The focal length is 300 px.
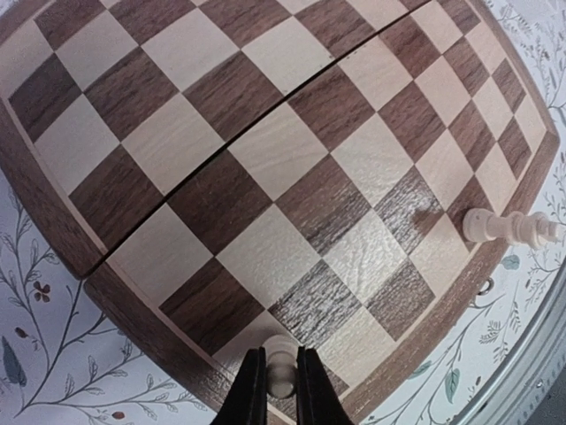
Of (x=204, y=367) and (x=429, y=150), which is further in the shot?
(x=429, y=150)

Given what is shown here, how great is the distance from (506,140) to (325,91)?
0.12m

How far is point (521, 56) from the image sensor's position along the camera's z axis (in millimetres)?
184

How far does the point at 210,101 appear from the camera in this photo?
0.11 meters

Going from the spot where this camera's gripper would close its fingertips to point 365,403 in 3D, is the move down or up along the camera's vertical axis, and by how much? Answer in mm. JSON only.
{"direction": "down", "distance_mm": 46}

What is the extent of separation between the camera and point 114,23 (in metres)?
0.10

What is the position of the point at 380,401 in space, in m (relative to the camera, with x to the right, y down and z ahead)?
(0.052, 0.100, 0.128)

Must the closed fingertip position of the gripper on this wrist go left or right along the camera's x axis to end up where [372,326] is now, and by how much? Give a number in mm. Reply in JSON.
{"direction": "right", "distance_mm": 41}

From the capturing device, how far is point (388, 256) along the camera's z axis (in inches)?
4.97

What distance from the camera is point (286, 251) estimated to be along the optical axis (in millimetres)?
117

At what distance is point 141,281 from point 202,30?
0.343 feet

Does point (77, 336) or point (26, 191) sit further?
point (77, 336)

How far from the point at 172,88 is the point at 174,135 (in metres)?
0.02

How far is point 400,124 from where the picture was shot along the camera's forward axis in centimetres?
12.7

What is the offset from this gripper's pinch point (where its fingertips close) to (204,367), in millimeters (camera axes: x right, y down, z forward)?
(-32, 14, 16)

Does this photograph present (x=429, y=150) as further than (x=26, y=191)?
Yes

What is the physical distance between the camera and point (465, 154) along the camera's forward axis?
13.6cm

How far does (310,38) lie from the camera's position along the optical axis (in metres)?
0.12

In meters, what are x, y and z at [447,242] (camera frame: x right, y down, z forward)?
(0.083, 0.017, 0.134)

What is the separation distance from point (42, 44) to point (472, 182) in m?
0.22

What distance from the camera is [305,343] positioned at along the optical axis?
0.390 ft

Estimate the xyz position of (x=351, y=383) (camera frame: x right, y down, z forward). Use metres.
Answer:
(0.034, 0.083, 0.124)

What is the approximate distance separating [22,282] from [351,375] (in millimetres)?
173

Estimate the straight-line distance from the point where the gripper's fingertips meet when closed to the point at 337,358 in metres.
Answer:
0.04

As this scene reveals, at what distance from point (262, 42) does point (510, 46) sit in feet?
0.59
